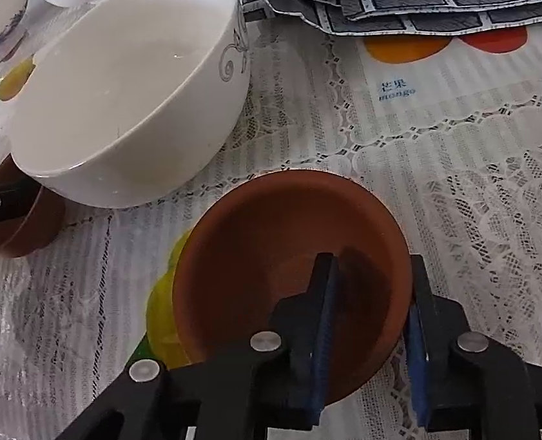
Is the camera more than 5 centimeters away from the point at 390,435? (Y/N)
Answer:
Y
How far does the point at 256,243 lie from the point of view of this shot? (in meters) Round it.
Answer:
0.13 meters
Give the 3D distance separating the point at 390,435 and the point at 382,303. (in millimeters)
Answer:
45 millimeters
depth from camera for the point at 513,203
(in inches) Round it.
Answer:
5 inches
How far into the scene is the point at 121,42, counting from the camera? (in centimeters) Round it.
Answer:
19 centimeters
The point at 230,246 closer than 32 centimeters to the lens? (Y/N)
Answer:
Y
